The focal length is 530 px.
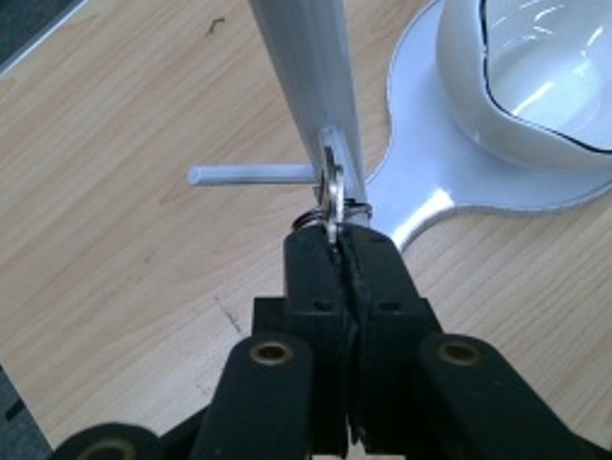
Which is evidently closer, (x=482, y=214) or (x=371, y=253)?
(x=371, y=253)

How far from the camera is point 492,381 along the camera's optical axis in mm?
68

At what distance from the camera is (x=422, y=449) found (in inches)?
2.97

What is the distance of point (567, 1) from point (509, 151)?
0.386ft

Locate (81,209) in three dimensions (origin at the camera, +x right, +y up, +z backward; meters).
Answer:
(-0.165, 0.015, -0.377)

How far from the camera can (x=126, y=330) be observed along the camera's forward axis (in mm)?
352

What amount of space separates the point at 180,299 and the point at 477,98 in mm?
222

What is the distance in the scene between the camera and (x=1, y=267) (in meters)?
0.376

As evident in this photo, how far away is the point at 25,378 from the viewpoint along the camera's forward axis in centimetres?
35.4

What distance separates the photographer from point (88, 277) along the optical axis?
36.4 centimetres

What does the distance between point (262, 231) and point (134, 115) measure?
136 millimetres

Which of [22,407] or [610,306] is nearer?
[610,306]

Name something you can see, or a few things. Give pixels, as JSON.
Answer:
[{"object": "key ring", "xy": [330, 197]}]

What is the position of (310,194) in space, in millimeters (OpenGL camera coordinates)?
(3, 23, -356)

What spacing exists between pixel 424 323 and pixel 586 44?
0.323 meters

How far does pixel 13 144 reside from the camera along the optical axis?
0.398m

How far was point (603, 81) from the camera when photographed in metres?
0.330

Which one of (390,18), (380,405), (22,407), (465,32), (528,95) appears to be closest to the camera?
(380,405)
